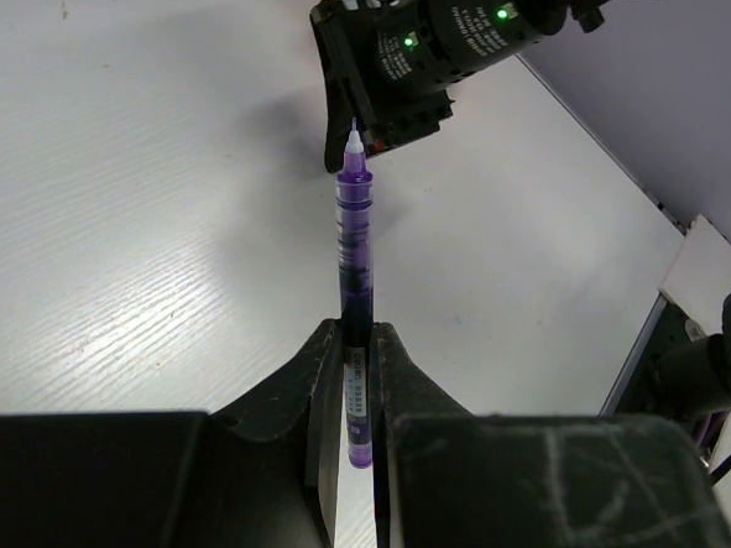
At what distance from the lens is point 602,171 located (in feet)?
1.881

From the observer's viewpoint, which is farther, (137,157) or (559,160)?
(559,160)

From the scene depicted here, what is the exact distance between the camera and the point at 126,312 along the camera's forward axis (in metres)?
0.284

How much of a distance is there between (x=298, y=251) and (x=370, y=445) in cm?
20.3

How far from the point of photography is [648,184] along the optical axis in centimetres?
64.0

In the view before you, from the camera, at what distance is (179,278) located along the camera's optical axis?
0.305 meters

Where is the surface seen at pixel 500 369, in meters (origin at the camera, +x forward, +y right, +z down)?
(0.376, 0.106, 0.075)

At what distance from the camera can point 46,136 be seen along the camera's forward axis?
311mm

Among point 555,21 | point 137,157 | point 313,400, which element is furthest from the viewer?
point 137,157

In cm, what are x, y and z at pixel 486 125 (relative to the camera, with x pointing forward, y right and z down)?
(51.5, 13.0, -15.9)

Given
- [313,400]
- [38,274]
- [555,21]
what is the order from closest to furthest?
[313,400]
[555,21]
[38,274]

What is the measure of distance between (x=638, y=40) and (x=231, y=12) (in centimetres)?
47.1

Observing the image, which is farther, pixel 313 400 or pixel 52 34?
pixel 52 34

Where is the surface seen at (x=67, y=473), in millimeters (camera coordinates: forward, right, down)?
(31, -19, 13)

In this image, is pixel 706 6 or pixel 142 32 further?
pixel 706 6

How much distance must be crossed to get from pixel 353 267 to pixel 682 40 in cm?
61.2

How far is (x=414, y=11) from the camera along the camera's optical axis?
260mm

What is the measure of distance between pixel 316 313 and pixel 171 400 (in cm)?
10.6

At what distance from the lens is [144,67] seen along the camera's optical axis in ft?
1.200

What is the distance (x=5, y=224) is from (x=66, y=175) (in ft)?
0.153

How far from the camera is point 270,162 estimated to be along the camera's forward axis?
1.229 feet

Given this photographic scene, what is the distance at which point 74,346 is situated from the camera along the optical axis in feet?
0.869

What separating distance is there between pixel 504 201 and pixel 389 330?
371 mm
